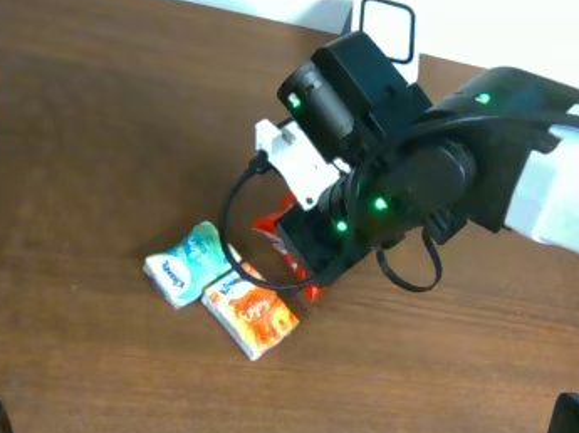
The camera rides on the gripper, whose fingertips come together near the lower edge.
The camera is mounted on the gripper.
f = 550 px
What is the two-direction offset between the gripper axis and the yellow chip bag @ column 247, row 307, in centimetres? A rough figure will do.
3 left / 20 down

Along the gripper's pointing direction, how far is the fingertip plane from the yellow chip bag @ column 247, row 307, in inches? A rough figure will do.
13

